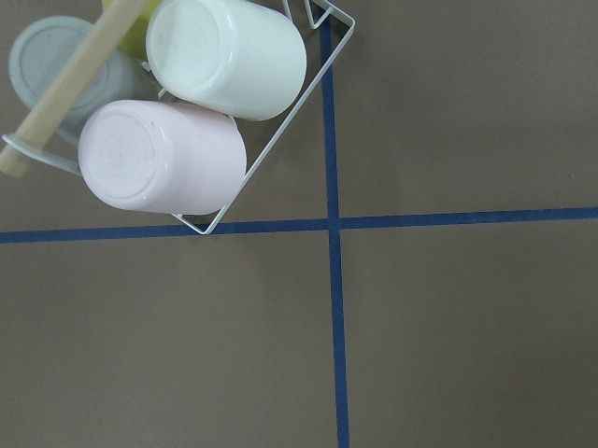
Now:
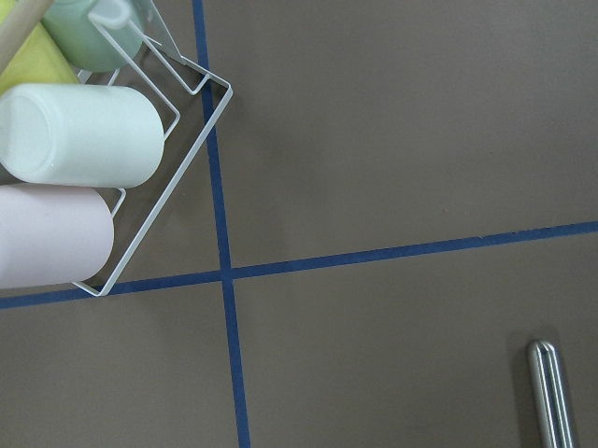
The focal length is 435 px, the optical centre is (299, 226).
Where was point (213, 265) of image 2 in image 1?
[320, 213]
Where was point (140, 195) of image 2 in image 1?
[247, 133]
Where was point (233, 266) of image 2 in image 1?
[341, 216]
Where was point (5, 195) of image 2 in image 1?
[163, 110]
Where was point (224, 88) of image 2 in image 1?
[345, 25]
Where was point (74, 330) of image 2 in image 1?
[174, 267]
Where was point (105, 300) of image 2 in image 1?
[207, 238]
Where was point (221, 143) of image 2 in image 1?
[337, 84]
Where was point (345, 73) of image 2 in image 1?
[476, 19]
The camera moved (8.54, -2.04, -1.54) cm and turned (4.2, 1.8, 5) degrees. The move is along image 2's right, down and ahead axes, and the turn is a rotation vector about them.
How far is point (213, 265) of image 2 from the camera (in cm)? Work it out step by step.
Same point in image 1: (320, 213)
Lens distortion: small
Without the rotation = (320, 213) rotated by (-4.2, -1.8, -5) degrees = (307, 244)
Shift in x = 307 - 213 = 94 px
Pixels from centre = 307 - 299 = 8 px
Depth = (focal length × move right - pixels from centre × move ahead) / shift = (435 × 8.54 - 8 × (-1.54)) / 94 = (3714.9 - (-12.32)) / 94 = 3727.22 / 94 = 39.7 cm
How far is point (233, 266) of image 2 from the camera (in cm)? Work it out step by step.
Same point in image 1: (341, 216)
Lens distortion: small
Without the rotation = (341, 216) rotated by (-4.2, -1.8, -5) degrees = (328, 245)
Shift in x = 328 - 233 = 95 px
Pixels from centre = 328 - 299 = 29 px
Depth = (focal length × move right - pixels from centre × move ahead) / shift = (435 × 8.54 - 29 × (-1.54)) / 95 = (3714.9 - (-44.66)) / 95 = 3759.56 / 95 = 39.6 cm
